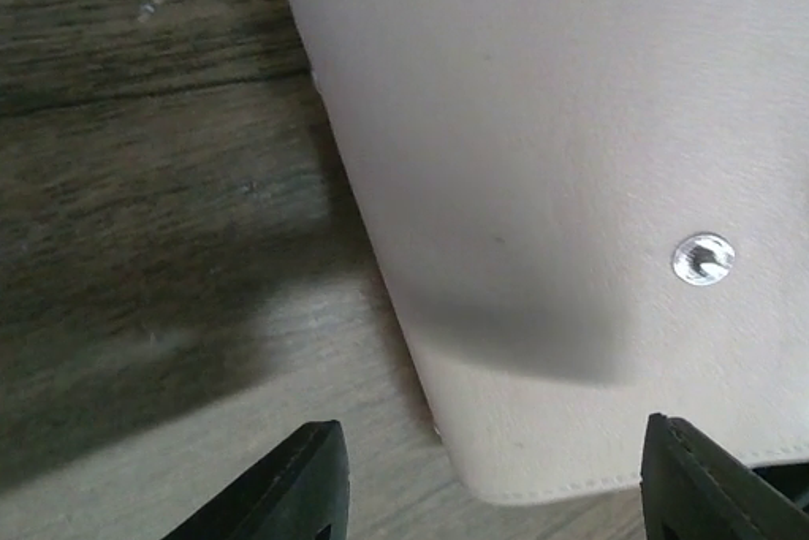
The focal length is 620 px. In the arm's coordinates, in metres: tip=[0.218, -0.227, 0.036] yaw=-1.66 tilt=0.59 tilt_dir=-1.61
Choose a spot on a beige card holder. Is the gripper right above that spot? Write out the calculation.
Beige card holder: at (586, 73)
Going straight down, the gripper lands at: (431, 385)
Error right in the image ≈ 0.016 m
Error up in the image ≈ 0.056 m
Image right, in the arm's axes = (cos(yaw), sin(yaw)) = (cos(-1.66), sin(-1.66)) = (-0.089, -0.996)
Image up, in the arm's axes = (-sin(yaw), cos(yaw)) = (0.996, -0.089)
Move = error right × image right + error up × image up = 0.016 × (-0.089, -0.996) + 0.056 × (0.996, -0.089) = (0.054, -0.021) m
Target = tip + move = (0.218, -0.227) + (0.054, -0.021) = (0.272, -0.248) m
Length of the move = √(0.054² + (-0.021)²) = 0.058 m
Lined up (within 0.02 m)? 0.058 ≥ 0.02, so no
